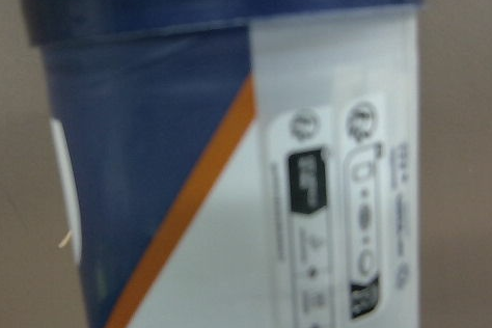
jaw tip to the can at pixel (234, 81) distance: 0.11 m
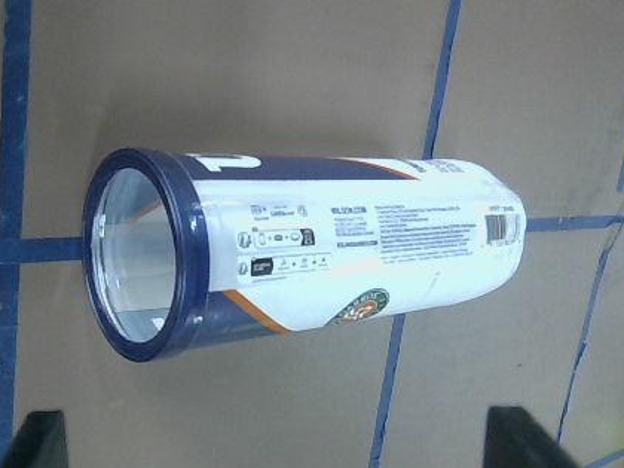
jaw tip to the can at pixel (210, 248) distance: 0.08 m
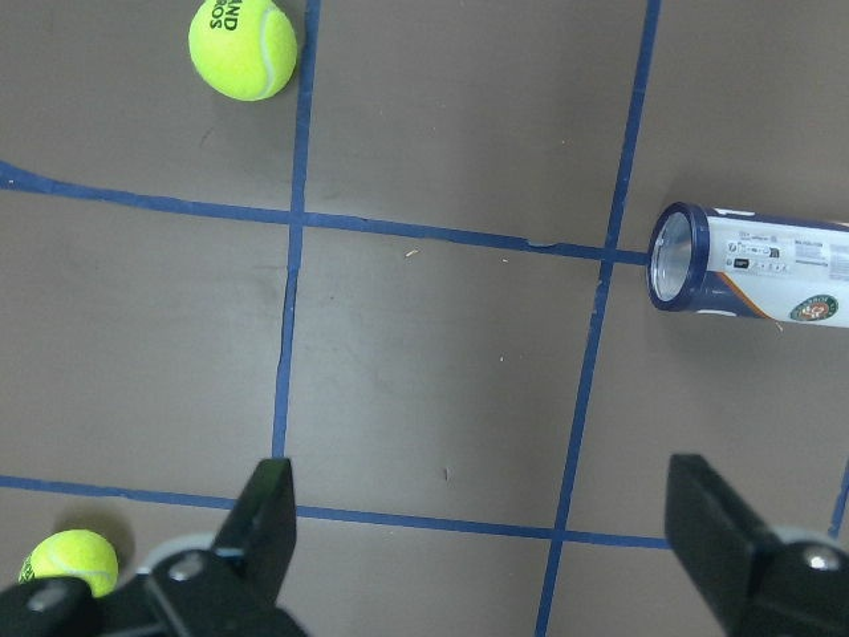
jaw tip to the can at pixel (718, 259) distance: 0.31 m
